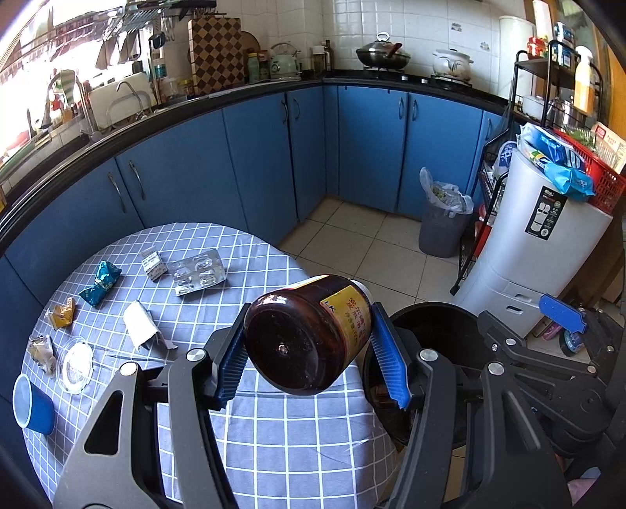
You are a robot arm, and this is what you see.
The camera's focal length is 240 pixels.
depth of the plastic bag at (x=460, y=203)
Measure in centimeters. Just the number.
93.0
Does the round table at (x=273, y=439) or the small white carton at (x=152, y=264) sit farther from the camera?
small white carton
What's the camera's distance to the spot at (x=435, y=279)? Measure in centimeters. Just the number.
103.0
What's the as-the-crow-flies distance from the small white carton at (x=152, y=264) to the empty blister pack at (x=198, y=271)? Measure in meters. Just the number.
0.081
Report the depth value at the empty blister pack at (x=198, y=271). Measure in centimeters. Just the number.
28.5
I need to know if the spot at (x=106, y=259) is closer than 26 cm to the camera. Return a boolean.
false
